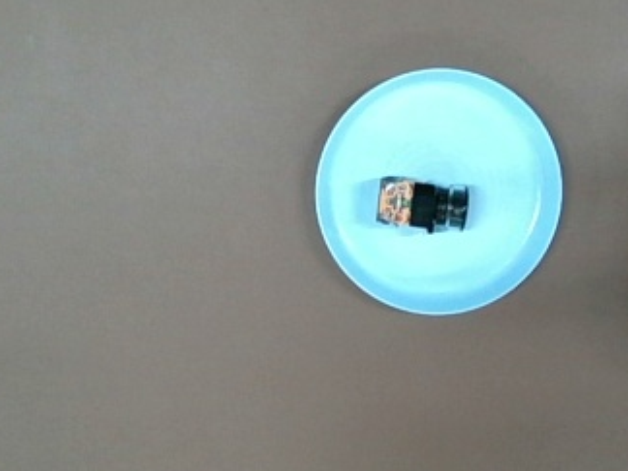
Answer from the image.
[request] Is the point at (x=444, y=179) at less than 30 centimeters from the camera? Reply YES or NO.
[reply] NO
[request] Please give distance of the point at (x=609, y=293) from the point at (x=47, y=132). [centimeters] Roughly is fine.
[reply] 46
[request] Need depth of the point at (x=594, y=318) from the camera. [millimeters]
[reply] 585
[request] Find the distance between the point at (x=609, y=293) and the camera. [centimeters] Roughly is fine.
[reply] 58
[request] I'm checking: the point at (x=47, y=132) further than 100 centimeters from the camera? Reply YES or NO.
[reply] NO
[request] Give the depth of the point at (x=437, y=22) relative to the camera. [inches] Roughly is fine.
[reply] 22
